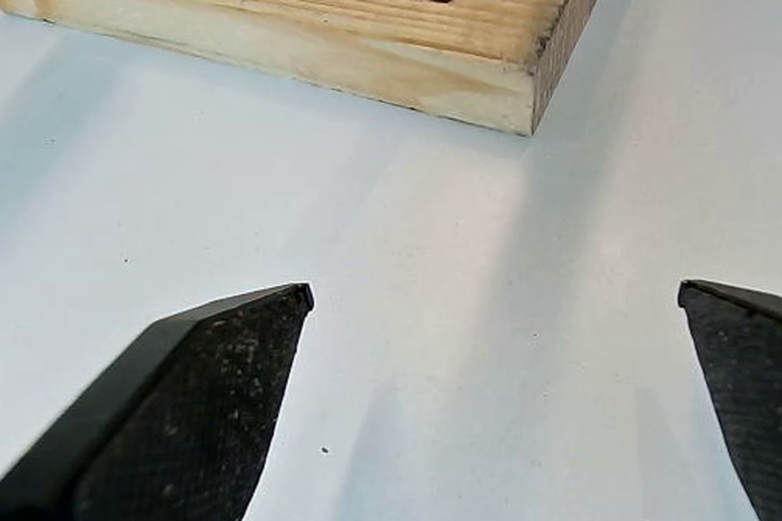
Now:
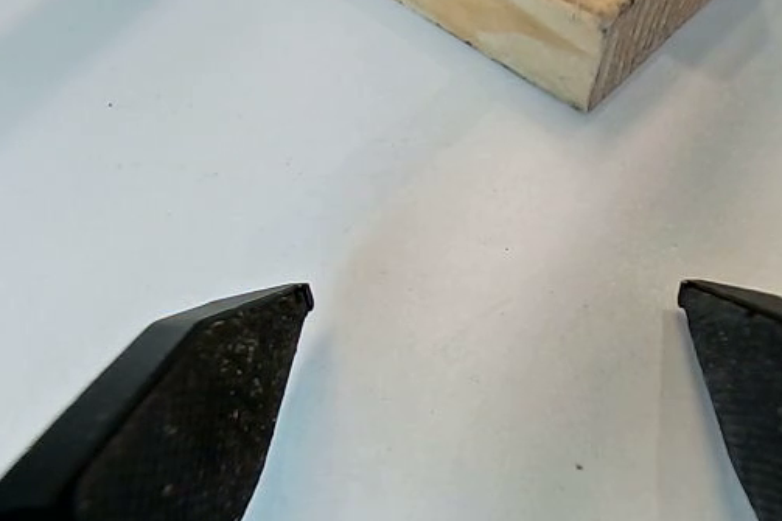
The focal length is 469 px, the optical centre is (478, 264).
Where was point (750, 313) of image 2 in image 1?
on the gripper
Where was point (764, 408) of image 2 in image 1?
on the gripper
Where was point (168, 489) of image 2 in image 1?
on the gripper
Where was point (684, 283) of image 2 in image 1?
on the gripper
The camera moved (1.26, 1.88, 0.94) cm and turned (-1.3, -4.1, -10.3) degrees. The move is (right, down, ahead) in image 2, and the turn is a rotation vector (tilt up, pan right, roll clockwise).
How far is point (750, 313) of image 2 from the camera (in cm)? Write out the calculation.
Same point in image 1: it moves with the camera, so can't triangulate
Estimated depth ≈ 7.5 cm
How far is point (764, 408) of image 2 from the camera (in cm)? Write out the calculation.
Same point in image 1: it moves with the camera, so can't triangulate
Estimated depth ≈ 7.1 cm
